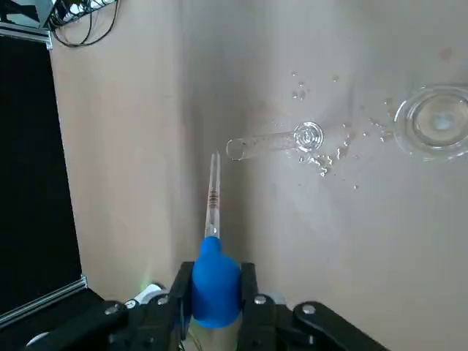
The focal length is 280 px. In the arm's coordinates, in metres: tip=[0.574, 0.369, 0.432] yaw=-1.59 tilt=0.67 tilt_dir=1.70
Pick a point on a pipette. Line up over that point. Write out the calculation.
Pipette: pixel (213, 194)
Spot straight below the gripper: (384, 166)
Gap right in the image ≈ -0.053 m
Gap up in the image ≈ 0.026 m (as if seen from straight overhead; perspective puts the point's pixel below the landing spot)
Image right, in the arm's axes = (cos(yaw), sin(yaw)) = (cos(-1.59), sin(-1.59)) = (-0.019, -1.000)
Image up, in the arm's axes = (-sin(yaw), cos(yaw)) = (1.000, -0.019)
Move = gap right × image right + gap up × image up = -0.053 × (-0.019, -1.000) + 0.026 × (1.000, -0.019) = (0.027, 0.053) m
Target = tip + move = (0.574, 0.369) + (0.027, 0.053) = (0.601, 0.422) m
Distance to move = √(0.027² + 0.053²) = 0.059 m
Already lined up (within 0.02 m)? 0.059 ≥ 0.02, so no
